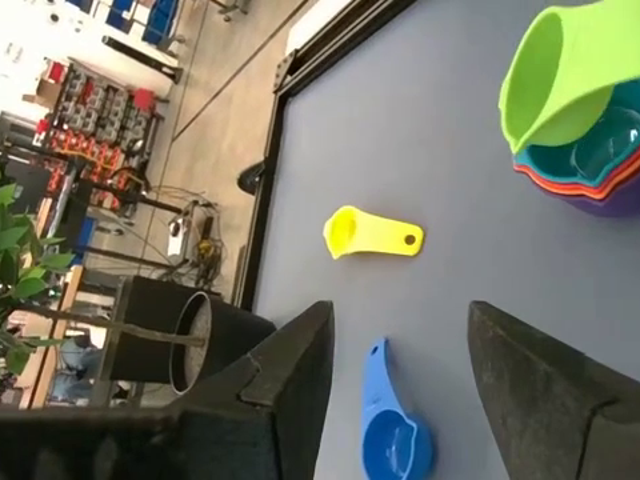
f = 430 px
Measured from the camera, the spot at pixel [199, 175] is 437.7 centimetres away.
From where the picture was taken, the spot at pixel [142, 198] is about 378.8 centimetres away.
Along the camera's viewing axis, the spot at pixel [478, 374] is 9.5 centimetres out.
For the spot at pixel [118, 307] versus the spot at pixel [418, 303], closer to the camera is the spot at pixel [418, 303].
